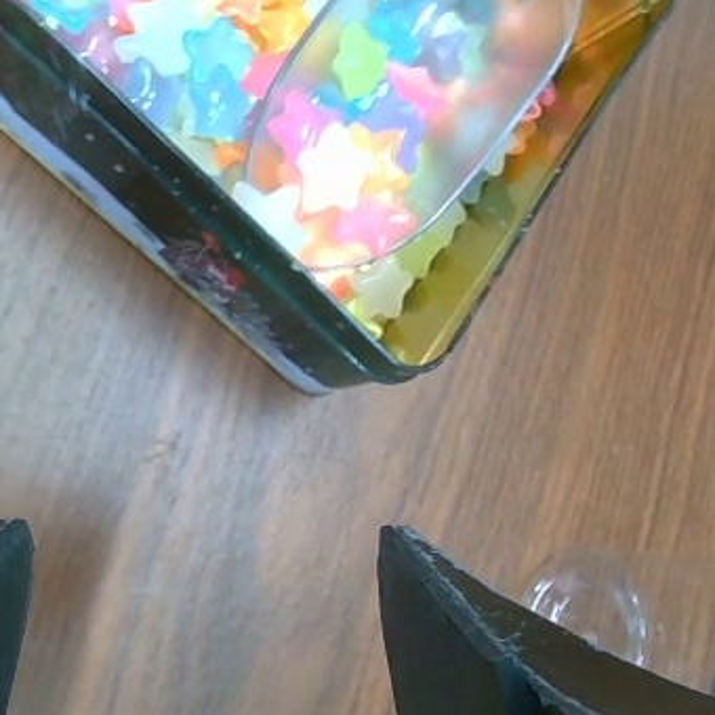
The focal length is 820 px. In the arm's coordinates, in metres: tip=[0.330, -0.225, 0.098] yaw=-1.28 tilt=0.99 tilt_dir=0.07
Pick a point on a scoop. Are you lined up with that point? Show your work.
Scoop: at (406, 85)
Where the gripper would land if lowered vertically: (114, 525)
Error right in the image ≈ 0.077 m
Error up in the image ≈ 0.129 m
Image right, in the arm's axes = (cos(yaw), sin(yaw)) = (cos(-1.28), sin(-1.28)) = (0.287, -0.958)
Image up, in the arm's axes = (-sin(yaw), cos(yaw)) = (0.958, 0.287)
Move = error right · image right + error up · image up = 0.077 · (0.287, -0.958) + 0.129 · (0.958, 0.287) = (0.146, -0.037) m
Goal = tip + move = (0.330, -0.225) + (0.146, -0.037) = (0.476, -0.262) m
Distance to move = √(0.146² + (-0.037)²) = 0.151 m
Lined up (within 0.02 m)? 0.151 ≥ 0.02, so no
